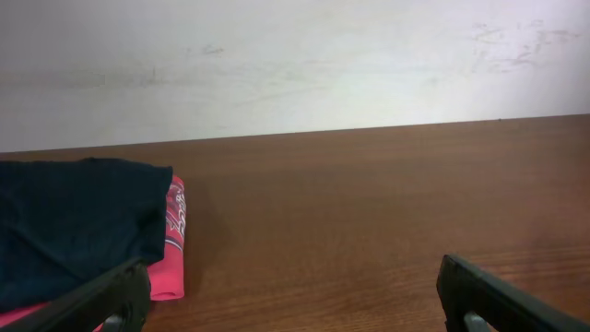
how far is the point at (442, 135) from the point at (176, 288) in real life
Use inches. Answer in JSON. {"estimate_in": 22.5}
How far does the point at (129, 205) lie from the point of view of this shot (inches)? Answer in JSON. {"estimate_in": 11.4}
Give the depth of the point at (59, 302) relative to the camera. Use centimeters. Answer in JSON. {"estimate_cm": 6.6}
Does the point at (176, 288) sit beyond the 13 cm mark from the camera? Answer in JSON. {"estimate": true}
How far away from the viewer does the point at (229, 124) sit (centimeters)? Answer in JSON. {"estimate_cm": 60.5}
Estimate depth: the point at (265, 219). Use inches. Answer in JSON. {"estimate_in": 15.2}
